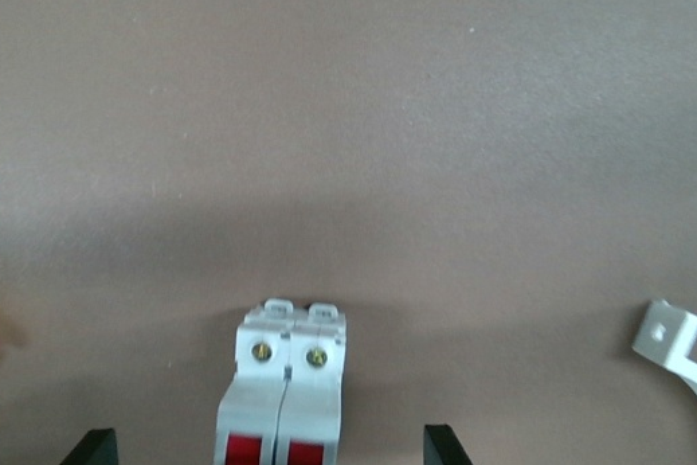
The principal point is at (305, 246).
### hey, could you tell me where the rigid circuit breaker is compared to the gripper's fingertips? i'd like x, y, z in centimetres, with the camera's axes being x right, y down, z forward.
(0.3, -0.5, -1.6)

